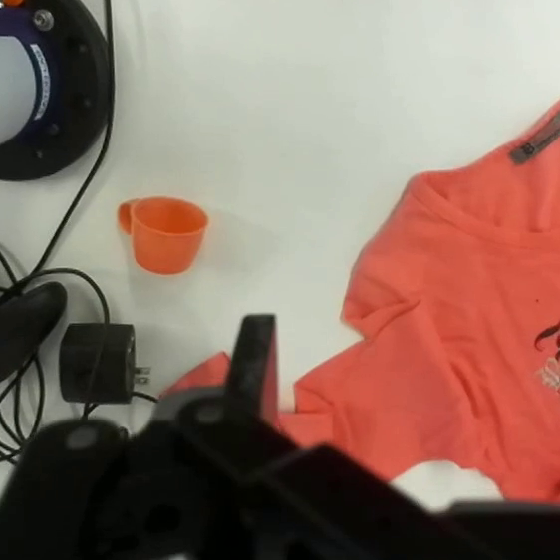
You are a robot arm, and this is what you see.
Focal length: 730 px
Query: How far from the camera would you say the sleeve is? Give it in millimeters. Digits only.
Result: 615
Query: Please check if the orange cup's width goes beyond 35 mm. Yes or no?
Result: yes
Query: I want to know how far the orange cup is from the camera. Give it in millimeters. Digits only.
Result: 524
